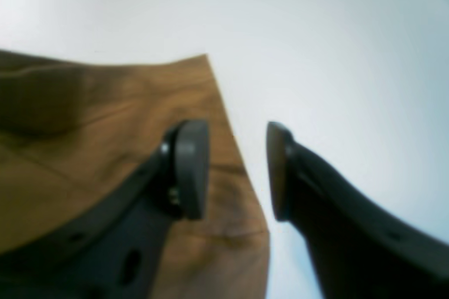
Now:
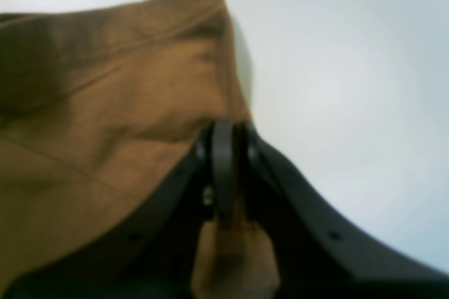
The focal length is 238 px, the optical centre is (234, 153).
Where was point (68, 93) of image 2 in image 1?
[84, 123]
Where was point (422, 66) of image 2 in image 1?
[329, 116]
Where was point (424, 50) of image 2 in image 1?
[330, 106]
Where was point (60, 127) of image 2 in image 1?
[73, 154]
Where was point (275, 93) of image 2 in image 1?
[241, 131]
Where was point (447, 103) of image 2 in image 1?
[346, 139]
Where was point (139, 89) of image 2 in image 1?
[142, 126]
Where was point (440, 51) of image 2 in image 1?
[338, 107]
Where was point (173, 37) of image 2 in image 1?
[170, 90]
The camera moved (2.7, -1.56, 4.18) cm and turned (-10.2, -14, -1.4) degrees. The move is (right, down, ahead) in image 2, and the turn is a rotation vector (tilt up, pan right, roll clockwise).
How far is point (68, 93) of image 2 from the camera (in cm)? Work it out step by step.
Same point in image 1: (84, 123)
Lens distortion: small
Corrected for the turn = (84, 123) rotated by (10.2, 14, 1.4) degrees = (153, 82)
Parallax in x = 153 - 68 = 85 px
Pixels from centre = 153 - 234 = -81 px
Depth = (focal length × move right - pixels from centre × move ahead) / parallax = (238 × 2.7 - (-81) × 4.18) / 85 = (642.6 - (-338.58)) / 85 = 981.18 / 85 = 11.5 cm
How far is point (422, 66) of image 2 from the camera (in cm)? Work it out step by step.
Same point in image 1: (329, 116)
Lens distortion: small
Corrected for the turn = (329, 116) rotated by (10.2, 14, 1.4) degrees = (414, 65)
Parallax in x = 414 - 422 = -8 px, too small to triangulate
Depth by eye ≈ 12.9 cm
